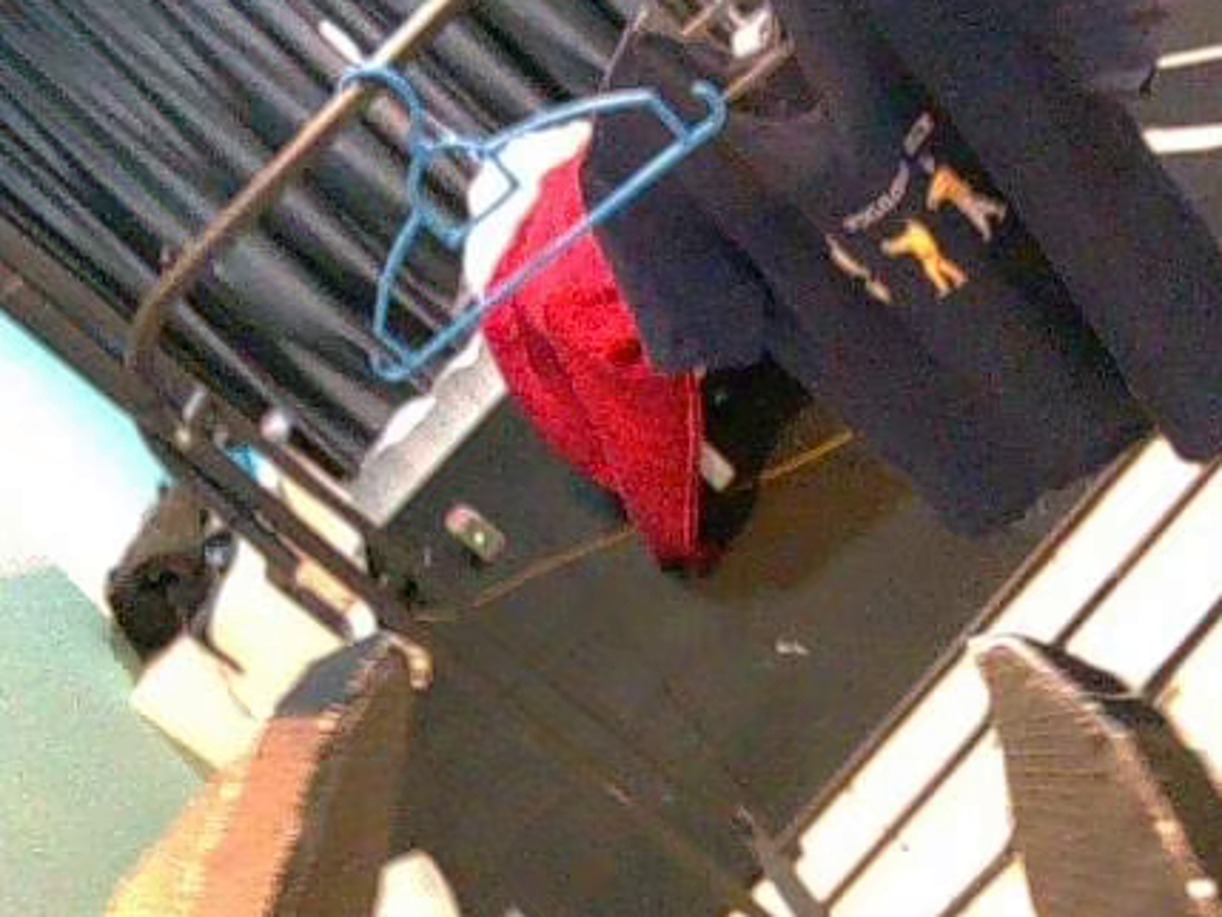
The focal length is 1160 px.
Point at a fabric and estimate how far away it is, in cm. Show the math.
Pixel: (935, 220)
Edges: (637, 318), (1134, 125)
Apparent span = √((1134 - 637)² + (318 - 125)²) = 533 px
Physical span ≈ 34.4 cm
Distance = focal length × physical span / apparent span = 1160 × 34.4 / 533 = 74.9 cm
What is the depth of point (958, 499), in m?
0.849
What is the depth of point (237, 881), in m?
0.074
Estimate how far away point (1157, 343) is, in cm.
73.9
